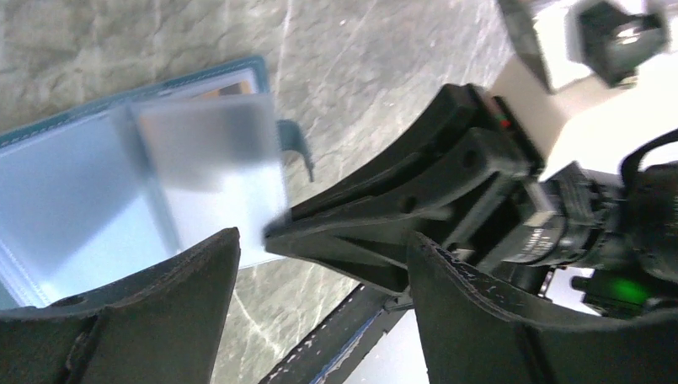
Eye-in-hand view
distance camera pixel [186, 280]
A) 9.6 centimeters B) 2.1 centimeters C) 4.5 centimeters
A
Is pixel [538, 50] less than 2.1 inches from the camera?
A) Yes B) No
B
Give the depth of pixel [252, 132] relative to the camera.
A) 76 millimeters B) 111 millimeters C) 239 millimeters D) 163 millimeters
D
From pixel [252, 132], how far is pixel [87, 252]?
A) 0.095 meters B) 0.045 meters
A
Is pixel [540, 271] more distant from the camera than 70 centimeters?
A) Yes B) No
B
